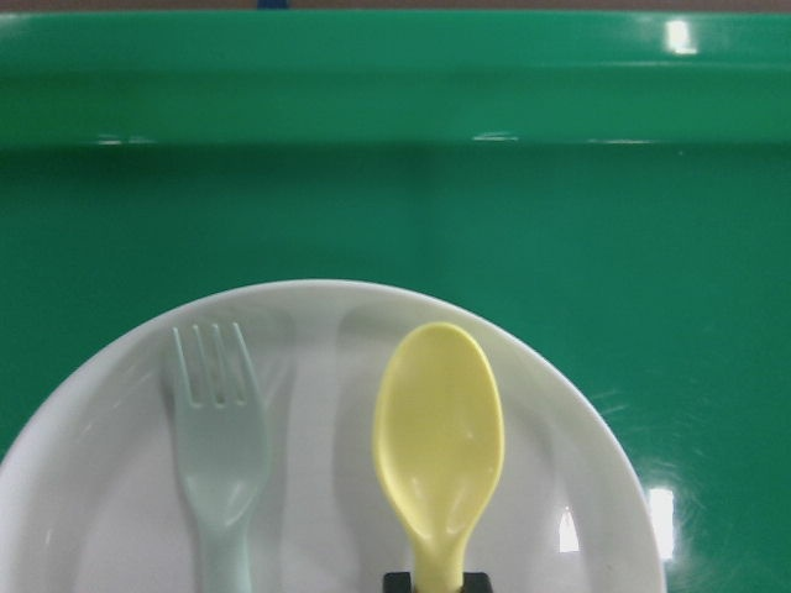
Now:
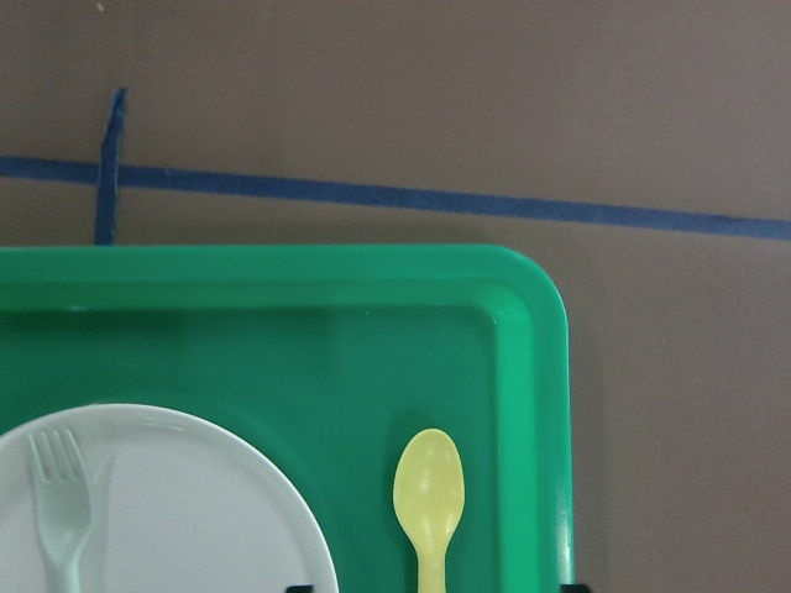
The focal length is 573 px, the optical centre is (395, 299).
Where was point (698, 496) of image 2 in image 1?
out of view
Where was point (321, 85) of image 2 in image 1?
out of view
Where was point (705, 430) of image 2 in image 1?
out of view
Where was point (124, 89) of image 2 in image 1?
out of view
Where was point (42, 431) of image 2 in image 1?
[194, 325]
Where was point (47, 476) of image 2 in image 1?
[198, 397]
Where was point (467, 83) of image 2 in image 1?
out of view
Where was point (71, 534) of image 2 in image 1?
[239, 486]
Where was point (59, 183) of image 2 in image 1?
out of view
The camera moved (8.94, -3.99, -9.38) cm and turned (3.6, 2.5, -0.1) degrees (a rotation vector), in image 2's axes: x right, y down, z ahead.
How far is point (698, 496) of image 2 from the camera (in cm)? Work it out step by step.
In image 1: out of view, so can't triangulate
Depth by eye ≈ 28.3 cm
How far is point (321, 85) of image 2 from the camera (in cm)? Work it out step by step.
In image 1: out of view, so can't triangulate
Depth by eye ≈ 27.4 cm
